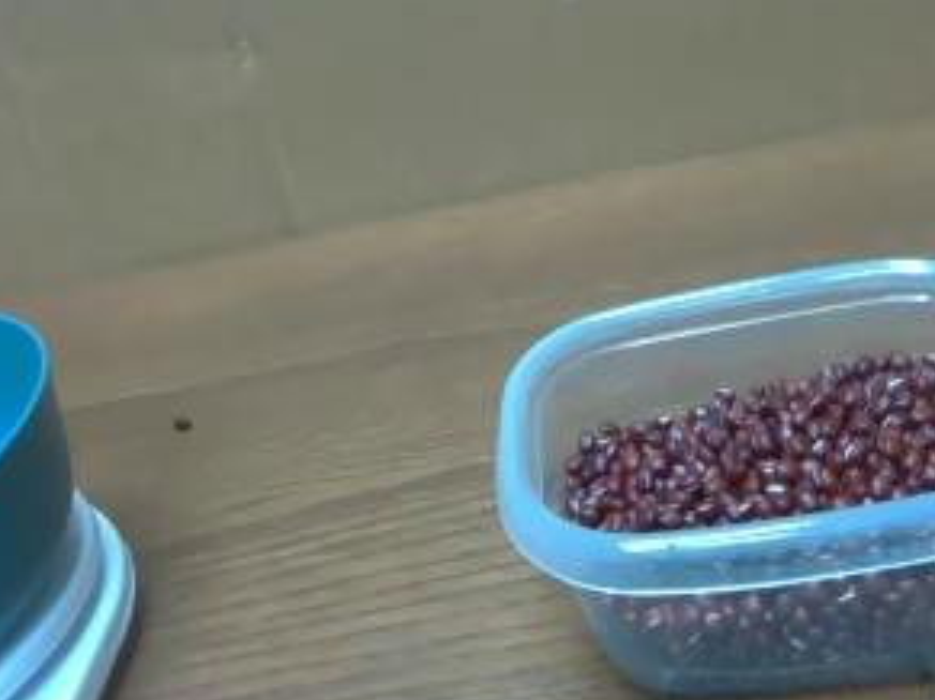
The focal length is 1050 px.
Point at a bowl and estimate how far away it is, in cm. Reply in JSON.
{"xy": [795, 602], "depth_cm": 25.4}
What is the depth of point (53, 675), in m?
0.32
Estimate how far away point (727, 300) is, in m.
0.34
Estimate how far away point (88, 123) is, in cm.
62.7
